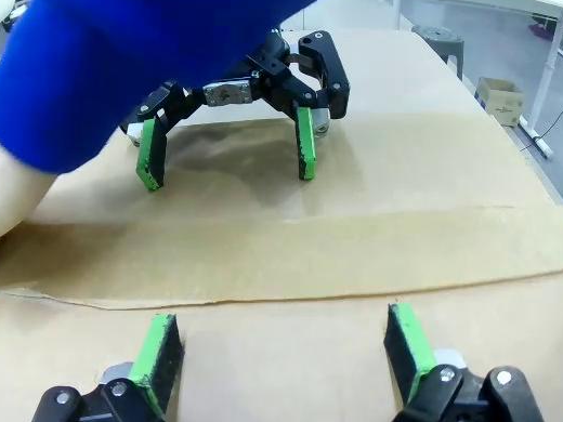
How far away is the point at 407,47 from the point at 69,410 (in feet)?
2.304

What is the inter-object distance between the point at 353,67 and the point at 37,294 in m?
0.527

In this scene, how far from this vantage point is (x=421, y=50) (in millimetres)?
621

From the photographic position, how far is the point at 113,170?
26.9cm

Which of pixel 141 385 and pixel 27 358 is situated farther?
pixel 27 358

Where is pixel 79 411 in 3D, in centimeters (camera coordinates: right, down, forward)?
(-5.4, 5.5, 8.7)

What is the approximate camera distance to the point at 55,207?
0.242 meters

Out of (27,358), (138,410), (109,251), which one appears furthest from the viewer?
(109,251)

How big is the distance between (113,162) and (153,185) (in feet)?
0.197

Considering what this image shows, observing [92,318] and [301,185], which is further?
[301,185]

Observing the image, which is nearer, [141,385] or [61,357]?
[141,385]

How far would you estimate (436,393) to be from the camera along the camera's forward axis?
0.295ft

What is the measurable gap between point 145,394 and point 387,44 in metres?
0.675

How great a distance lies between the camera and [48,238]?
219 mm

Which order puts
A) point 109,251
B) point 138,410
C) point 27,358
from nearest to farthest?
point 138,410 < point 27,358 < point 109,251

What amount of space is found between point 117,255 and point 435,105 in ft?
1.448

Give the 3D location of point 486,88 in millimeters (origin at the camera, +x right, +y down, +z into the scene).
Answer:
(1054, -624, 1756)

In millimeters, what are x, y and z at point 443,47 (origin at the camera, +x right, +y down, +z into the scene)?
(831, -831, 1767)

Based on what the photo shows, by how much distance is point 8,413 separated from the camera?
136 millimetres

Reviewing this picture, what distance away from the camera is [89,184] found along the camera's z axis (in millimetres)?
258

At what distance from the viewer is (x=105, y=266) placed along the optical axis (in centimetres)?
20.0

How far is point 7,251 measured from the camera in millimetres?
211

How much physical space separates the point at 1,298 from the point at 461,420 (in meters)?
0.234
